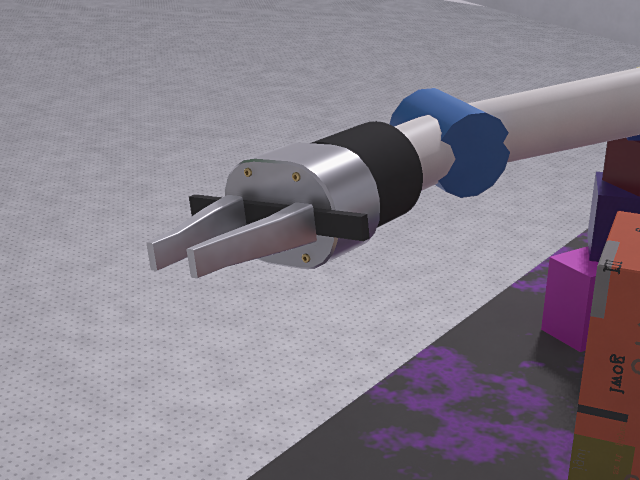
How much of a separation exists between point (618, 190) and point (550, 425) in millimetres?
199

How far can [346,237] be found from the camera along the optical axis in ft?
1.787

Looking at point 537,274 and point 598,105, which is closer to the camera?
point 598,105

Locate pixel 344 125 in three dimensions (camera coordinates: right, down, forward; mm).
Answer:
(83, -388, 3685)

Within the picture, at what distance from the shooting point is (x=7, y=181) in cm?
310.8

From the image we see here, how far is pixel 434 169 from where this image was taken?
2.144ft

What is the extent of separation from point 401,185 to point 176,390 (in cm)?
154.2

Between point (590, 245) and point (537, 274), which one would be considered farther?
point (537, 274)

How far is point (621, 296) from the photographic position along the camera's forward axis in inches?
19.39

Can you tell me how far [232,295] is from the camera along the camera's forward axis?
2471 mm

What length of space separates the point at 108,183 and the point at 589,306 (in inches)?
95.90

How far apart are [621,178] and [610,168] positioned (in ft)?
0.044

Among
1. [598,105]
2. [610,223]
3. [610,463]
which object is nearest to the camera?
[610,463]

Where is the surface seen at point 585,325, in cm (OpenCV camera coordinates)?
(20.3, 6.5, 83.2)

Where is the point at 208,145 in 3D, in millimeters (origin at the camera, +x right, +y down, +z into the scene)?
(-354, -300, 3452)

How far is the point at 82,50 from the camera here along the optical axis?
4.561 meters

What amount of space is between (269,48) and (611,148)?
3.941 metres

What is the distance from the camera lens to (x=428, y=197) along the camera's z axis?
307.7 cm

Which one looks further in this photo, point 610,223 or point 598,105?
point 610,223

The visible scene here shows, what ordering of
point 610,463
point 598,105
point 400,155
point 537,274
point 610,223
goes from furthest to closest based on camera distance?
point 537,274
point 610,223
point 598,105
point 400,155
point 610,463

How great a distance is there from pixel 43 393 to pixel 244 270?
670 millimetres

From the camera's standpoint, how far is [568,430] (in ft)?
2.425

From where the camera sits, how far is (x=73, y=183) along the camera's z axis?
122.33 inches
